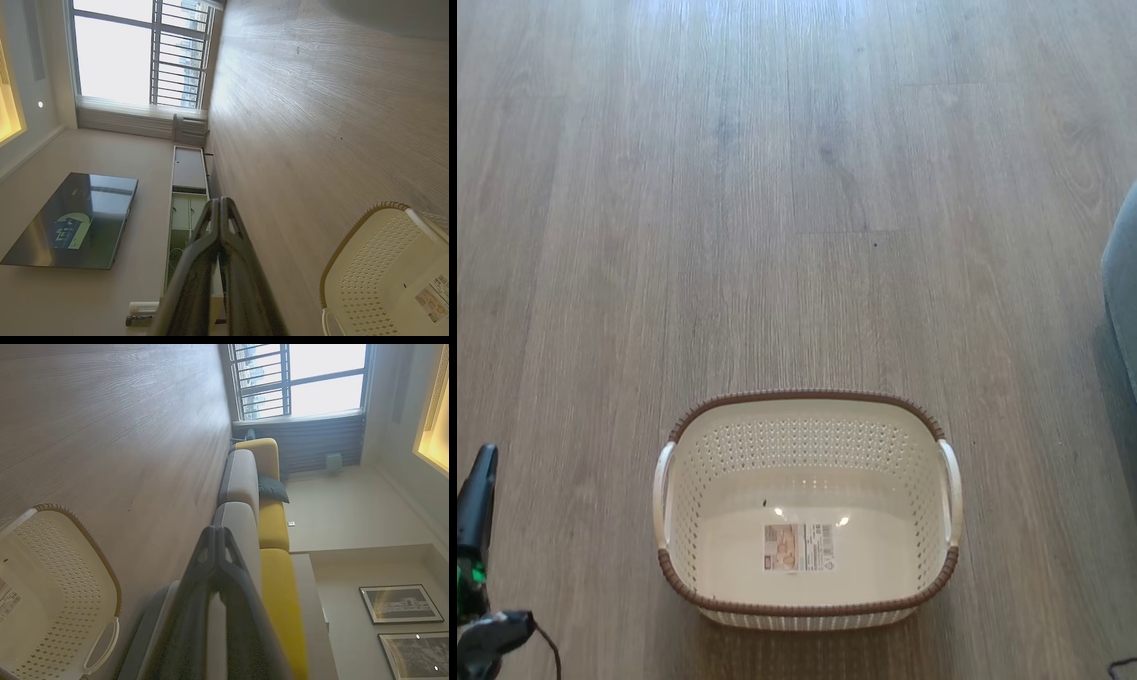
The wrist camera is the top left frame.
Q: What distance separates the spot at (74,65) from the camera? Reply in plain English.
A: Along the camera's viewing axis, the spot at (74,65) is 352 cm out.
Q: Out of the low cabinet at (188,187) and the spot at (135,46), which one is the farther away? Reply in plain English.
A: Comparing the low cabinet at (188,187) with the spot at (135,46), the object at greater depth is the spot at (135,46).
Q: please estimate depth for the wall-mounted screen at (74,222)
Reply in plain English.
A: The wall-mounted screen at (74,222) is at a depth of 190 cm.
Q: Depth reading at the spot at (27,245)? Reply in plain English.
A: The estimated depth of the spot at (27,245) from the camera is 163 cm.
